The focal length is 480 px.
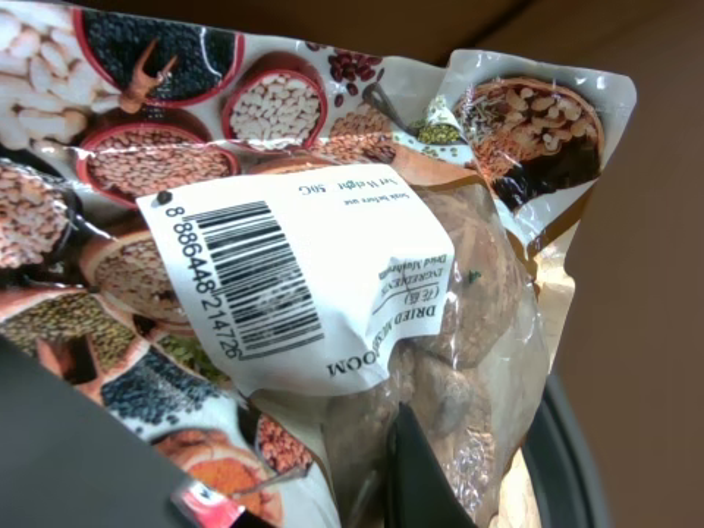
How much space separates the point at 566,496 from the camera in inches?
10.48

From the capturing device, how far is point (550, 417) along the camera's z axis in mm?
272

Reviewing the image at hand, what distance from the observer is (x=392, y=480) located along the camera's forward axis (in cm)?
6.8

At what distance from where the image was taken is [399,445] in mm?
76

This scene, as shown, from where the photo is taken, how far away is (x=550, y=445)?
272 millimetres

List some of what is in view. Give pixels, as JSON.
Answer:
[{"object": "printed snack packet", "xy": [358, 191]}]
